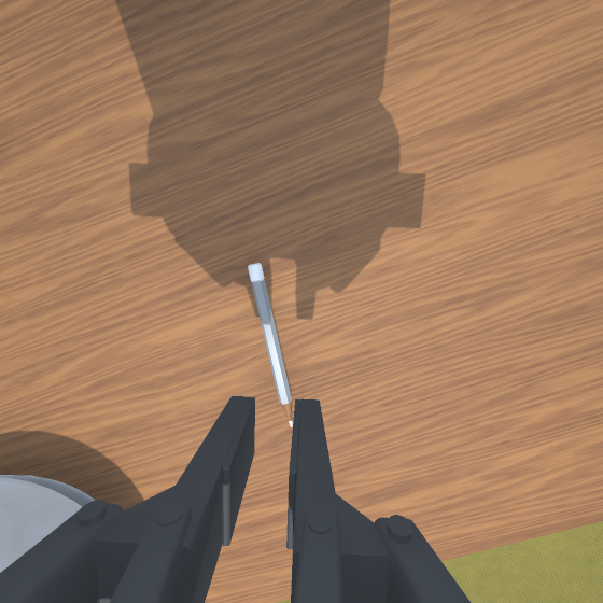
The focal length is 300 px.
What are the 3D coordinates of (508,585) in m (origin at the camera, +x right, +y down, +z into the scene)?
(0.845, 1.157, 1.209)

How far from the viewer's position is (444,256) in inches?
7.39

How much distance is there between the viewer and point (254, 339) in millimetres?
202

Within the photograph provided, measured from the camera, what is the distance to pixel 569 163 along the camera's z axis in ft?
0.578

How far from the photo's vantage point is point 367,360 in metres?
0.200

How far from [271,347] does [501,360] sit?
151 mm

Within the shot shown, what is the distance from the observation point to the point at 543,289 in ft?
0.616

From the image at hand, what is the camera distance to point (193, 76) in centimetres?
17.9

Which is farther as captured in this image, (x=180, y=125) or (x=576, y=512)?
(x=576, y=512)

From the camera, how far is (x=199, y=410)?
0.212 metres

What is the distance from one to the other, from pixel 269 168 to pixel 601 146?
19.6 centimetres

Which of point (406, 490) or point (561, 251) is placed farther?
point (406, 490)

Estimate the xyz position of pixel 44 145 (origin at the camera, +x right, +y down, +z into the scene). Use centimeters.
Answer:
(-16.3, -9.9, 18.9)

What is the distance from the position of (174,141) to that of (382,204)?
135mm

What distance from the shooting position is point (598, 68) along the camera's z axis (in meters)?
0.168

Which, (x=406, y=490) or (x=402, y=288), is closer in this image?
(x=402, y=288)

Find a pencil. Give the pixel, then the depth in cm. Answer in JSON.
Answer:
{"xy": [270, 338], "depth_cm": 19.2}

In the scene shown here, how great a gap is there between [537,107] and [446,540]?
293 millimetres
